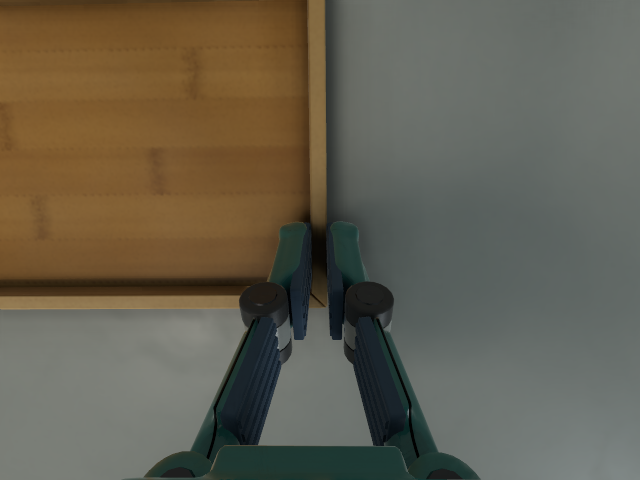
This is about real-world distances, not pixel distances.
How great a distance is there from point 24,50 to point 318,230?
0.153 meters

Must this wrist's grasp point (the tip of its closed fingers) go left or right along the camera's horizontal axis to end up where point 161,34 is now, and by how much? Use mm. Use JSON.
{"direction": "left", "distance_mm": 69}

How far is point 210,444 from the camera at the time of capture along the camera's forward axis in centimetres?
7.3

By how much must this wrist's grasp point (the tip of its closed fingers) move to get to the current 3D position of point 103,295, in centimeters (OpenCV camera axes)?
(-9.7, 1.5, 1.2)

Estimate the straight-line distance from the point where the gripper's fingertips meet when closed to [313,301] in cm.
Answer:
2.0

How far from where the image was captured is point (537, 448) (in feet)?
0.571

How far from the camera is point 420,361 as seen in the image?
16.8cm

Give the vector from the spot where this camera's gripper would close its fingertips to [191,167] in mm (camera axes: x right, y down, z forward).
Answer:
(-59, -44, 16)

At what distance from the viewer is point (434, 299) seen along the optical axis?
16.3 cm

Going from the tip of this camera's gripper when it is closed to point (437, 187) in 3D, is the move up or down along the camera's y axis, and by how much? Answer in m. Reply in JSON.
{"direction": "up", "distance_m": 0.035}

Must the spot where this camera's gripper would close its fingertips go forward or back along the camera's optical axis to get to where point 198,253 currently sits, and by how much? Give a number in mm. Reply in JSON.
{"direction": "forward", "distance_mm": 22}

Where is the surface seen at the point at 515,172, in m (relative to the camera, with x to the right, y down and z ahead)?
(0.091, -0.031, 0.154)

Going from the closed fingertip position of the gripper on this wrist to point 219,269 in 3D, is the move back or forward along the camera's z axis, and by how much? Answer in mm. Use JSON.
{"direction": "forward", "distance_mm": 23}

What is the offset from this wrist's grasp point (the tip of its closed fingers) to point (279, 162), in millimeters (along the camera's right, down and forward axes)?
(-18, -46, 15)

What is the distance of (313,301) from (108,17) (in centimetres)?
15.3

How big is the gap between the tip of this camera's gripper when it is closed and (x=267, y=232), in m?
0.034

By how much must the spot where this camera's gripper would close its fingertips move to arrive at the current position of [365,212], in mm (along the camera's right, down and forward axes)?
(22, -23, 22)

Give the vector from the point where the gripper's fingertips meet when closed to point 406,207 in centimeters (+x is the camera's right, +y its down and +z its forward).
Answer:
(4.2, -2.6, 2.1)

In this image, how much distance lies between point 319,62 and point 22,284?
175 millimetres

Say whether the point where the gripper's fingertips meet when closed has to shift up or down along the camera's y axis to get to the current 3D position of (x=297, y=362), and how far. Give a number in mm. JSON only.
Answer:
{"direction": "down", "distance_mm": 53}
